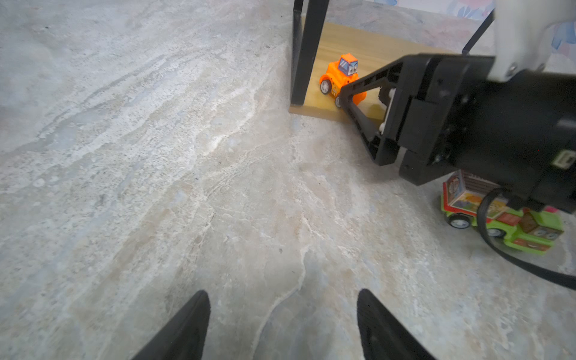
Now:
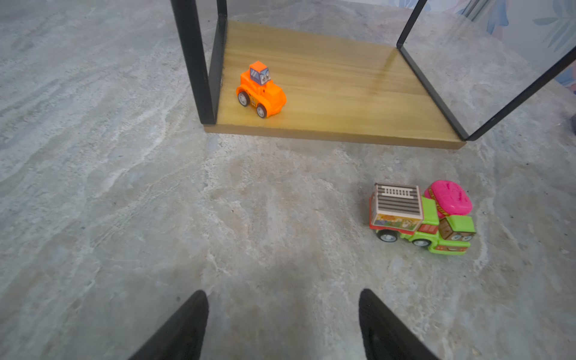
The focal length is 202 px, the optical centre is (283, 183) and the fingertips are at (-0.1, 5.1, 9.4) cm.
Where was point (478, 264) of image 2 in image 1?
[563, 270]
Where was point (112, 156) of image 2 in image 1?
[213, 123]
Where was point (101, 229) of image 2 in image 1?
[211, 182]
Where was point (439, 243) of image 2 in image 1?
[518, 236]
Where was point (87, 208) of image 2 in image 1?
[198, 163]
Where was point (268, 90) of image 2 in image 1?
[352, 81]
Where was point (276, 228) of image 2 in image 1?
[360, 205]
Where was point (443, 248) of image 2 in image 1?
[522, 243]
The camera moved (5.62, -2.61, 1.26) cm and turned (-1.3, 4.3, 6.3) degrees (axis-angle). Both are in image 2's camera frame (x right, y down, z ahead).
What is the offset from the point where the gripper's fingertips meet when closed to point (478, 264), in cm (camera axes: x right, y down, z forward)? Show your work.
Same point in image 1: (563, 270)
Lens distortion: small
With the camera's turn undone = (563, 270) rotated by (1.3, -4.3, -6.3) degrees = (528, 230)
Disparity in x = 528 − 478 = 50 px
Pixels from centre = 528 − 283 = 245 px
Depth = (focal length × move right − pixels from centre × move ahead) / disparity = (202 × 5.62 − 245 × 1.26) / 50 = (1135.24 − 308.7) / 50 = 826.54 / 50 = 16.5 cm
Right of the camera ≈ 16.0 cm
Down from the camera ≈ 6.2 cm
Offset = (right, down, depth) − fingertips = (16.0, 6.2, 16.5) − (-0.1, 5.1, 9.4) = (16.1, 1.1, 7.1) cm
Between the fingers? no
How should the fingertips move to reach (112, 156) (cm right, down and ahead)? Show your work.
Same point in image 1: (213, 123)
Lens distortion: small
With the camera's turn undone = (213, 123) rotated by (1.3, -4.3, -6.3) degrees = (188, 125)
Disparity in x = 188 − 112 = 76 px
Pixels from centre = 188 − 283 = -95 px
Depth = (focal length × move right − pixels from centre × move ahead) / disparity = (202 × 5.62 − (-95) × 1.26) / 76 = (1135.24 − (-119.7)) / 76 = 1254.94 / 76 = 16.5 cm
Right of the camera = (x − centre x) × depth / focal length = (112 − 283) × 16.5 / 202 = -14.0 cm
Down from the camera = (y − centre y) × depth / focal length = (156 − 183) × 16.5 / 202 = -2.2 cm
Offset = (right, down, depth) − fingertips = (-14.0, -2.2, 16.5) − (-0.1, 5.1, 9.4) = (-13.9, -7.3, 7.1) cm
Between the fingers? no
